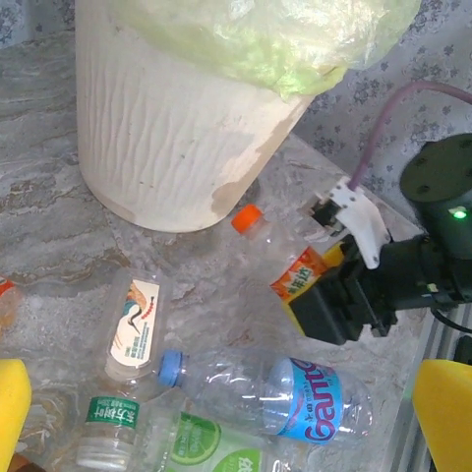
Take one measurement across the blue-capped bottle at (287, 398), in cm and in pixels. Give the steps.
Physical size ≈ 19.7 cm
Edges: (160, 370), (372, 417)
Size in the image = sqrt((372 - 160)^2 + (417 - 370)^2) = 217 px
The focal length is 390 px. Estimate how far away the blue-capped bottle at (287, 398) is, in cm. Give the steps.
Depth = focal length * physical size / size in the image = 390 * 19.7 / 217 = 35.4 cm
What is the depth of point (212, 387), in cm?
34.5
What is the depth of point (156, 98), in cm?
30.1
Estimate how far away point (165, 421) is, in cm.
30.9
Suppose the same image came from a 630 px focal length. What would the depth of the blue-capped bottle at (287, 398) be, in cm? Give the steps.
Depth = focal length * physical size / size in the image = 630 * 19.7 / 217 = 57.2 cm
